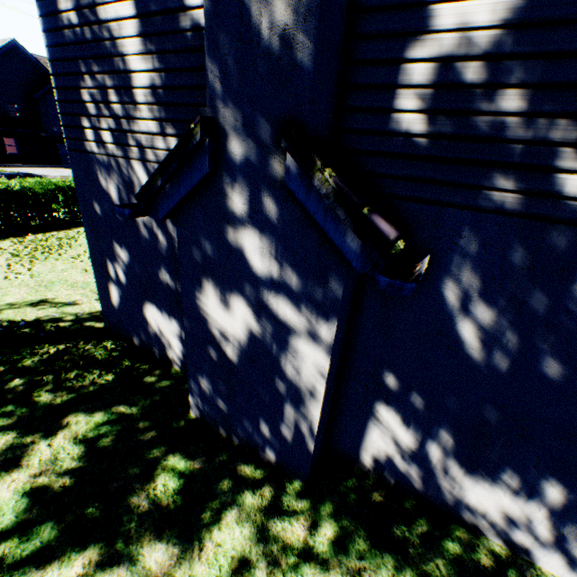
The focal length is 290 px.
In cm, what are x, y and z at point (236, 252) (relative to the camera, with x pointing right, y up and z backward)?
(-53, 36, -293)

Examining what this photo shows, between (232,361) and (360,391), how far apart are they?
161 centimetres

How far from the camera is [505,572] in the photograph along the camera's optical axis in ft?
10.0

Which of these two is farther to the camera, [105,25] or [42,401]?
[42,401]

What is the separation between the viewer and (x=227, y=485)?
3.60 metres

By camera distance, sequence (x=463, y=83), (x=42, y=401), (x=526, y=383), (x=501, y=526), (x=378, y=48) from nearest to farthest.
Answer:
1. (x=463, y=83)
2. (x=378, y=48)
3. (x=526, y=383)
4. (x=501, y=526)
5. (x=42, y=401)

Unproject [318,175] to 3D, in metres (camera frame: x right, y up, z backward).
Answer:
(0.22, 0.81, -2.07)

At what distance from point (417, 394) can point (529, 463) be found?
3.76 ft

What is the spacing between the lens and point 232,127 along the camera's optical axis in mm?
2484

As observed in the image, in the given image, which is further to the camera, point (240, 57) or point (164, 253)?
point (164, 253)

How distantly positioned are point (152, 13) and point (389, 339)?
4.38 m

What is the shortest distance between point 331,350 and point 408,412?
4.45 ft

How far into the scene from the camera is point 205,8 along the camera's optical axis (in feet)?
7.38

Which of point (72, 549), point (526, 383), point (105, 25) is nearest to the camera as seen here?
point (526, 383)

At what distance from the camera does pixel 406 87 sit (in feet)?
7.52

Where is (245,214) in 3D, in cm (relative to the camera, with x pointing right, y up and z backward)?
(-40, 70, -272)

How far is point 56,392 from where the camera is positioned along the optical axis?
4633mm

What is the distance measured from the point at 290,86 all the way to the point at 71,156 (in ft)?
14.6

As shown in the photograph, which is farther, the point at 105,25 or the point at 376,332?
the point at 105,25

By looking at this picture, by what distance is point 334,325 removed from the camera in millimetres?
2658

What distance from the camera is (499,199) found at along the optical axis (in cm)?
225

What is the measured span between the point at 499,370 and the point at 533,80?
2.30 meters

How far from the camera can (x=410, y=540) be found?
128 inches
